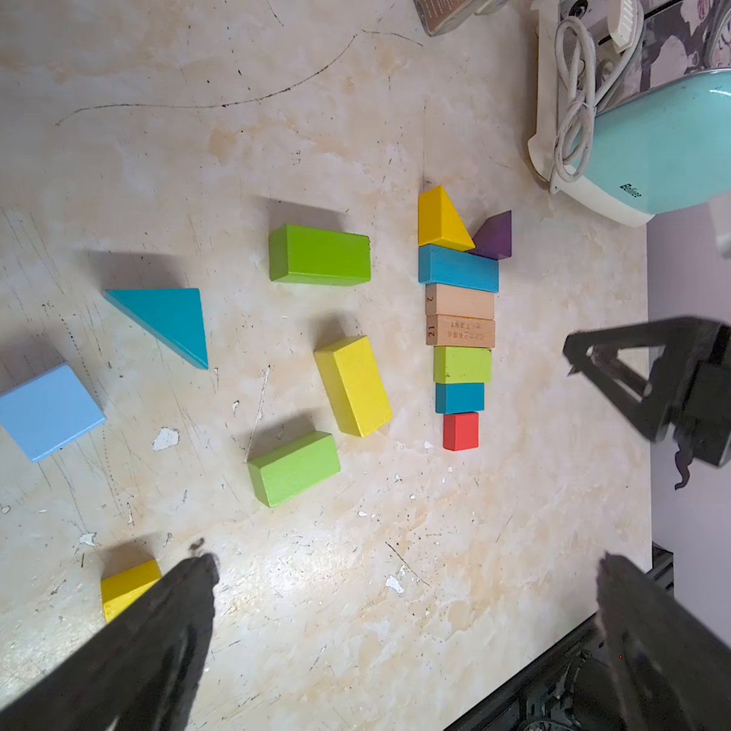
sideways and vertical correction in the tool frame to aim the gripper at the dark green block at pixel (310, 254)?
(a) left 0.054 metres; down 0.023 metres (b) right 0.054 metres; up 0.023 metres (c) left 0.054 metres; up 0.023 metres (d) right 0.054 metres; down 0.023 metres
c
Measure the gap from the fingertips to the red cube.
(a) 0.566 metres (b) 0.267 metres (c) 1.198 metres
b
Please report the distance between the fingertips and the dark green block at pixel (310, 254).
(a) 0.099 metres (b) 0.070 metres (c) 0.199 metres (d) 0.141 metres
c
